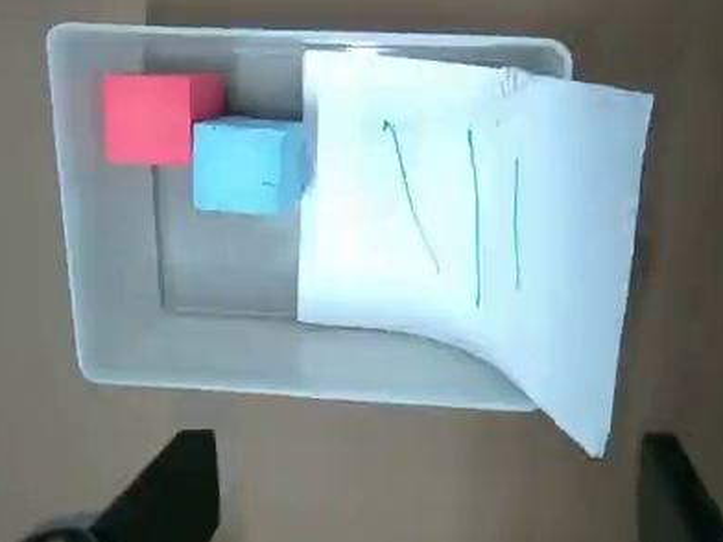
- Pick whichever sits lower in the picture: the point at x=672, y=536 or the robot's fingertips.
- The point at x=672, y=536 is lower in the picture.
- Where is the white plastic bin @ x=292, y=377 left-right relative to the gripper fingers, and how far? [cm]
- For the white plastic bin @ x=292, y=377: 12.1 cm to the left.
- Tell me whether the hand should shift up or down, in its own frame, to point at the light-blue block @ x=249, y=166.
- In the gripper's frame, pointing straight at the light-blue block @ x=249, y=166 requires the gripper to move up.
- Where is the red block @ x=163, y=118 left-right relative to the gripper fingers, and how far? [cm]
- For the red block @ x=163, y=118: 20.4 cm to the left.
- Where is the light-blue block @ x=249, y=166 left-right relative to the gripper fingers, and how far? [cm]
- For the light-blue block @ x=249, y=166: 14.8 cm to the left.
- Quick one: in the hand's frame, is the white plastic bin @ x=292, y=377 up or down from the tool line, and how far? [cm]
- The TCP, moving up or down in the gripper frame to center on the white plastic bin @ x=292, y=377, needs to go 10.8 cm down.
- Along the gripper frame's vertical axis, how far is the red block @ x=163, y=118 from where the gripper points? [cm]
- The up/down move of the end effector in its own frame that lines it up with the red block @ x=163, y=118 is 7.1 cm up.
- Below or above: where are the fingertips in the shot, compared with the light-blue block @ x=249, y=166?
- The fingertips appear below the light-blue block @ x=249, y=166 in the shot.
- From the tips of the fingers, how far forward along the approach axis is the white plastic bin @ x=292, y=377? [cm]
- 32.8 cm forward.
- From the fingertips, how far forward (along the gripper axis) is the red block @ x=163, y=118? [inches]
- 13.1 in.
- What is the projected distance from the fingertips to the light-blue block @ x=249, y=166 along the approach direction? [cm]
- About 33.8 cm along the axis.
